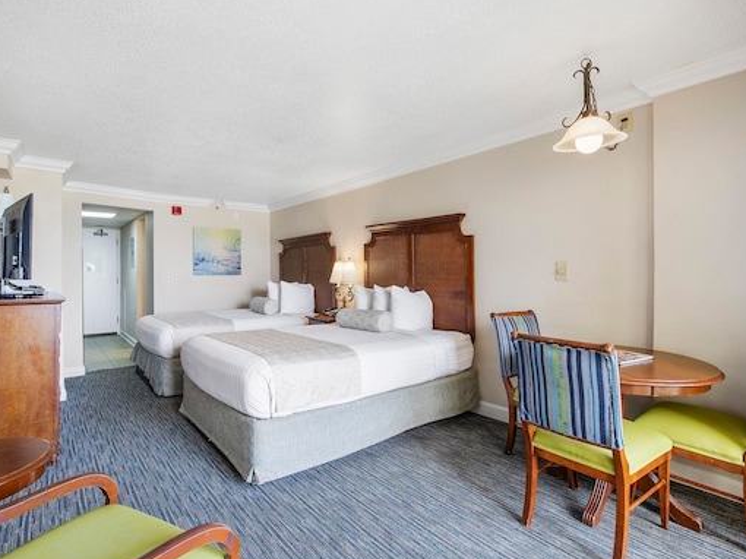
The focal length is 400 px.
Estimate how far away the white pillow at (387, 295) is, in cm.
403.5
